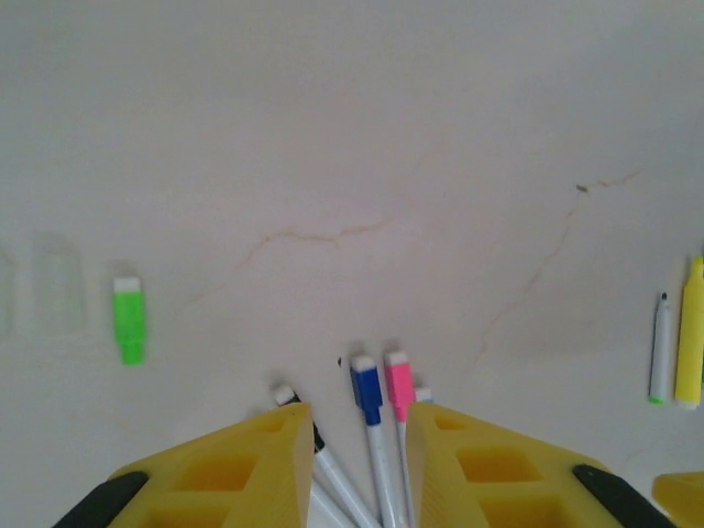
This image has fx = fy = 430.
Estimate the distance that separates the green marker @ (x=128, y=299) and the yellow pen @ (x=688, y=385). Report lengths in cm. Answer: around 40.5 centimeters
In terms of depth, which comes first from the camera: the green marker @ (x=128, y=299) or the yellow pen @ (x=688, y=385)? Answer: the green marker
Measure the green marker @ (x=128, y=299) for me, longest side. Report lengths in cm. Answer: around 4.2 centimeters
